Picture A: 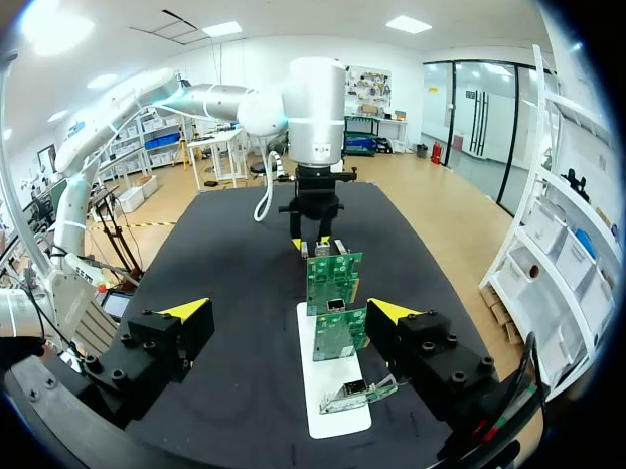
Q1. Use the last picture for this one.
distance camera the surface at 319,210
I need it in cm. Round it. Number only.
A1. 37

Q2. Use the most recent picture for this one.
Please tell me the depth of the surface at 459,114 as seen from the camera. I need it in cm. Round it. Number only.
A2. 289

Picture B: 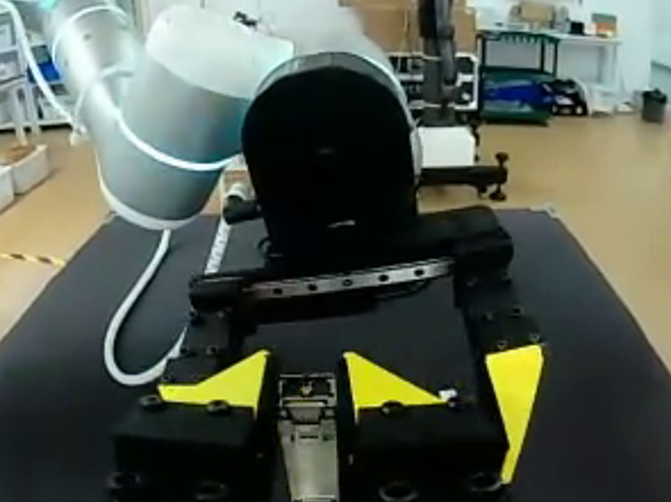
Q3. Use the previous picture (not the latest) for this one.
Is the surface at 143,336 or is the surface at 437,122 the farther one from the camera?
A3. surface at 437,122

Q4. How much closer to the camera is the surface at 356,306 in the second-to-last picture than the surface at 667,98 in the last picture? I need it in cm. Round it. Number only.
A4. 321

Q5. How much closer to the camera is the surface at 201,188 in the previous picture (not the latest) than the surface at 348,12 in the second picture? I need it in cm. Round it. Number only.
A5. 123

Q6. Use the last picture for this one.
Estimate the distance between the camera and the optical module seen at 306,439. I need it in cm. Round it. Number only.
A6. 11

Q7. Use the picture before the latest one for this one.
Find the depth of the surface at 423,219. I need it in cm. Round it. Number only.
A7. 199

